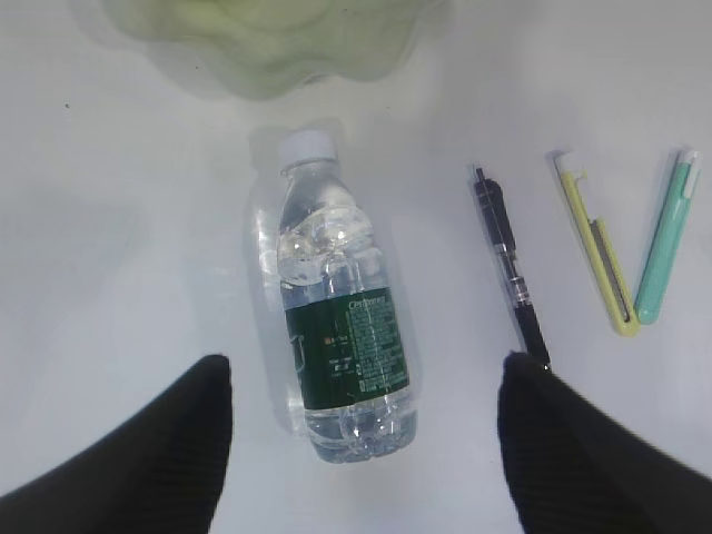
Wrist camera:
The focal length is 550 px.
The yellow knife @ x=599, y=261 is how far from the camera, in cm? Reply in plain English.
The depth of the yellow knife @ x=599, y=261 is 36.5 cm.

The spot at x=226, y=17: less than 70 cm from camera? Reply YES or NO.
YES

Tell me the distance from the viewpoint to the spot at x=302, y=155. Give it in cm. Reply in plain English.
The camera is separated from the spot at x=302, y=155 by 30.0 cm.

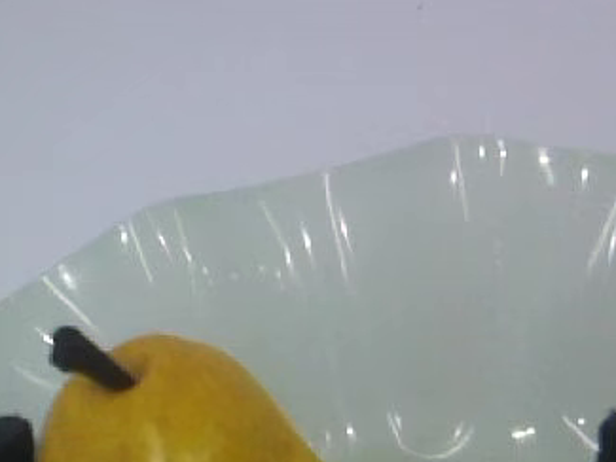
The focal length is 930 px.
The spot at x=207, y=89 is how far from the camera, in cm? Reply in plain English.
The depth of the spot at x=207, y=89 is 38.5 cm.

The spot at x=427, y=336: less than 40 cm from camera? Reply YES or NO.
YES

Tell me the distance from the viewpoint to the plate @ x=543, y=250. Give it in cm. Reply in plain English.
The camera is separated from the plate @ x=543, y=250 by 21.1 cm.

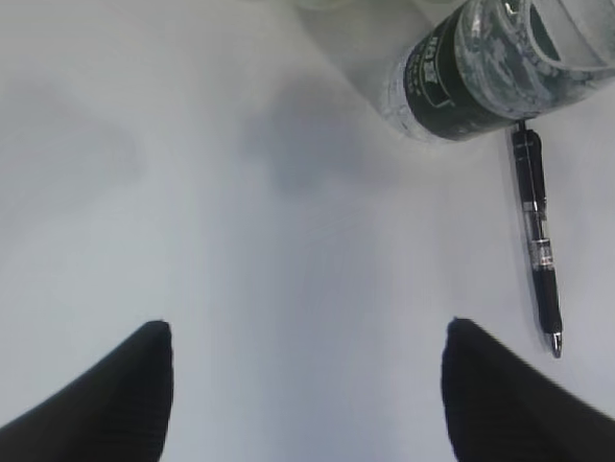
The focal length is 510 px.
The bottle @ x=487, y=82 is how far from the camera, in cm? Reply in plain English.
The depth of the bottle @ x=487, y=82 is 19.8 cm.

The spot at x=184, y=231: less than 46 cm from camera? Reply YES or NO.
YES

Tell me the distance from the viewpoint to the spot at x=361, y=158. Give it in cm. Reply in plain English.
The camera is separated from the spot at x=361, y=158 by 29.4 cm.

